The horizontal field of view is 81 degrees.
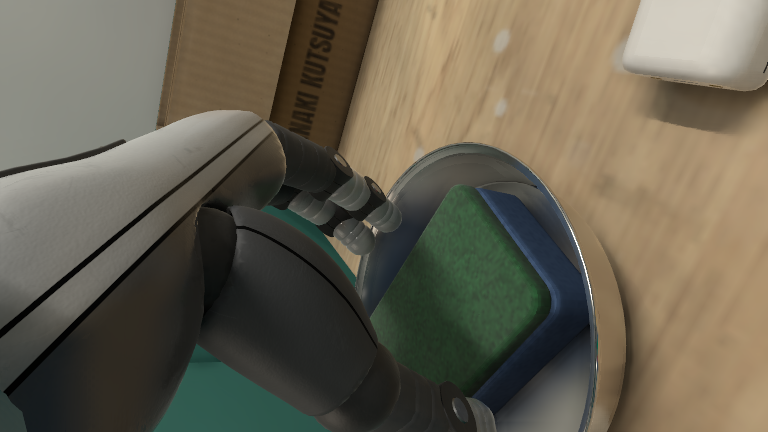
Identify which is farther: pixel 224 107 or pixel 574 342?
pixel 224 107

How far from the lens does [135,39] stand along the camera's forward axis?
0.525m

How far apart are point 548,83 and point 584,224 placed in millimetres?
78

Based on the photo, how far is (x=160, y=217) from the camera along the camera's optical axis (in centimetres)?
7.1

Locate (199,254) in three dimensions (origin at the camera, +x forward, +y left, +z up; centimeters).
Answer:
(7.7, 3.1, -0.7)

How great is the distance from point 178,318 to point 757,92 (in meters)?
0.165

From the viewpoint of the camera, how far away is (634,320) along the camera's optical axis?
15.7 cm

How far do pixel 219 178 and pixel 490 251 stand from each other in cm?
9.8

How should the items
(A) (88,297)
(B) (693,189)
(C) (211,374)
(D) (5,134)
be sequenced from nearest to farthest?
(A) (88,297)
(B) (693,189)
(D) (5,134)
(C) (211,374)

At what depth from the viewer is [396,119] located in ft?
1.058

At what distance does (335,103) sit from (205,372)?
0.521 meters

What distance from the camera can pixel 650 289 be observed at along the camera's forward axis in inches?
6.06

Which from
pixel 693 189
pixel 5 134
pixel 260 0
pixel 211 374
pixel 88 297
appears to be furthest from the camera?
pixel 211 374

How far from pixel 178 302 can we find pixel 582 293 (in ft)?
0.417

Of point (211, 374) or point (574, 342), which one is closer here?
point (574, 342)

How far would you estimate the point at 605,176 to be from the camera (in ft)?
0.571

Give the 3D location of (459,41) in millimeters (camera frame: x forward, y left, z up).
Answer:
(268, -45, 104)

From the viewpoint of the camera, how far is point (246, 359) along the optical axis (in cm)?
8.5

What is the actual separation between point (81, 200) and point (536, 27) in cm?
21.0

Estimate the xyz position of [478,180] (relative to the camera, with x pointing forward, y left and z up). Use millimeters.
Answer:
(213, -45, 17)

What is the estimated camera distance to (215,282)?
0.080m

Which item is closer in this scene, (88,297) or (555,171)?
(88,297)

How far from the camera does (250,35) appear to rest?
328 millimetres
